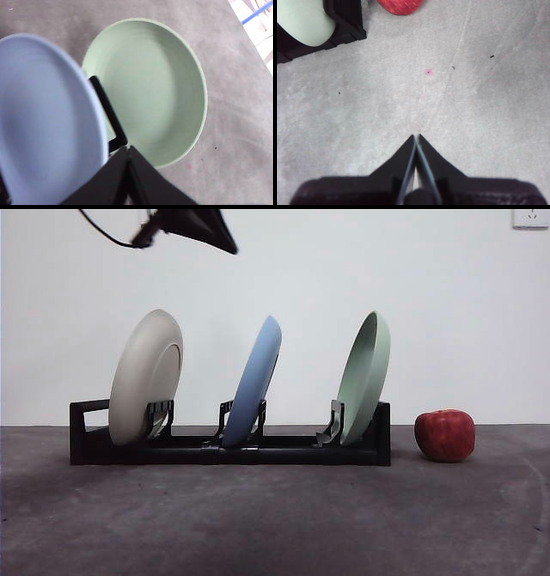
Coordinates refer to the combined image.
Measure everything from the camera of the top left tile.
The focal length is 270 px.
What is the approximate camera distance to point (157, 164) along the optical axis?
35.9 centimetres

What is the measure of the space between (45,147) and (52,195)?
2.01 inches

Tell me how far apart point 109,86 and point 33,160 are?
156 mm

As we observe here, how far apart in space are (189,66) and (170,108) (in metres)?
0.064

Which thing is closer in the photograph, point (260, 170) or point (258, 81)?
point (260, 170)

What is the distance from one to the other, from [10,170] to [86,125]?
13.0cm

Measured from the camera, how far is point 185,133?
1.123 ft

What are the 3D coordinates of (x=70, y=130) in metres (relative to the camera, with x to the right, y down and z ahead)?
(-0.067, 0.028, 0.274)

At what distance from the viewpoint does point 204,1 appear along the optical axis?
30.89 inches

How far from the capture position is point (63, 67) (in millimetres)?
258

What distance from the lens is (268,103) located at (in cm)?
75.7

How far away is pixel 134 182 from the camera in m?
0.097

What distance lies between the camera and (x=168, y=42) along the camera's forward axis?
0.340 metres

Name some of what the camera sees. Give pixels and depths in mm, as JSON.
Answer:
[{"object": "pale green plate", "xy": [152, 90], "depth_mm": 374}, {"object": "black plate rack", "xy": [109, 111], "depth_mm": 380}, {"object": "blue plate", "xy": [33, 118], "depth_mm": 297}]

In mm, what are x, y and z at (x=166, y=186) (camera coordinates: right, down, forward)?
(10, 28, 90)

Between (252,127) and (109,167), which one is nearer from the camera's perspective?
(109,167)

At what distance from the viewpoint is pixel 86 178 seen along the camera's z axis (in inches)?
10.30

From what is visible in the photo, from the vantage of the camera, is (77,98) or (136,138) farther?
(136,138)
